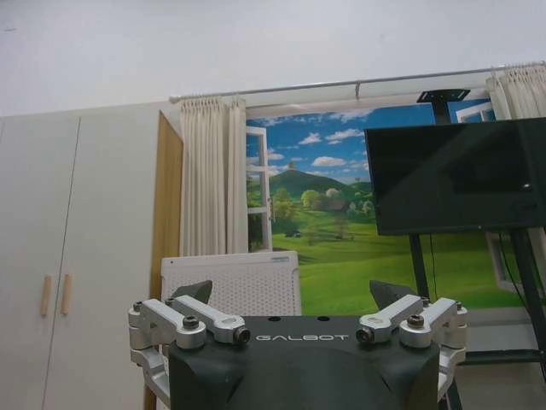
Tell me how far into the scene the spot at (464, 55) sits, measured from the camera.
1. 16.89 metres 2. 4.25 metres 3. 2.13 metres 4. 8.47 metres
3.
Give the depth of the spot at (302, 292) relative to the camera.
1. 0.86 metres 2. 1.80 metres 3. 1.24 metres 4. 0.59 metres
2.
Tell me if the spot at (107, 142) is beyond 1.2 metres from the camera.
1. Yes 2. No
1.
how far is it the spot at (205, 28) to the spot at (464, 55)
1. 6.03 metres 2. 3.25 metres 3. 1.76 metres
3.
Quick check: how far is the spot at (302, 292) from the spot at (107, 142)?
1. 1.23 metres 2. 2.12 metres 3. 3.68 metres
1.
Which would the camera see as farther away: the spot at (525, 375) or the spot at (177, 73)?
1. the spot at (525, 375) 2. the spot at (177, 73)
2.
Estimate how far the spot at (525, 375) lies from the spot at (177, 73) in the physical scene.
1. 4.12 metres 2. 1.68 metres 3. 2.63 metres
3.
